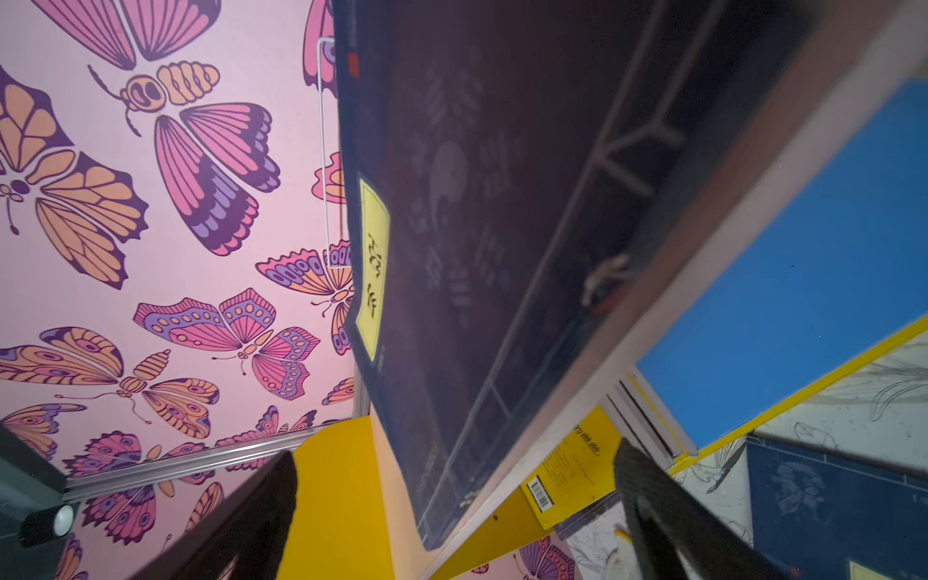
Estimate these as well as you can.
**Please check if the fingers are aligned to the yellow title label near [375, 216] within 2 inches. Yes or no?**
no

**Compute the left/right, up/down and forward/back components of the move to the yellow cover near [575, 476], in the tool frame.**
5.2 inches right, 10.0 inches down, 6.9 inches forward

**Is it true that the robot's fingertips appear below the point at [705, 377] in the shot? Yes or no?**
yes

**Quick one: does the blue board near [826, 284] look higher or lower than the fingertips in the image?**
higher

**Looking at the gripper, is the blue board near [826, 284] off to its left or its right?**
right

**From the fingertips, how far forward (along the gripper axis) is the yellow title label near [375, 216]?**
2.8 inches

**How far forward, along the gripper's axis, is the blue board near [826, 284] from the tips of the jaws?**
5.5 inches

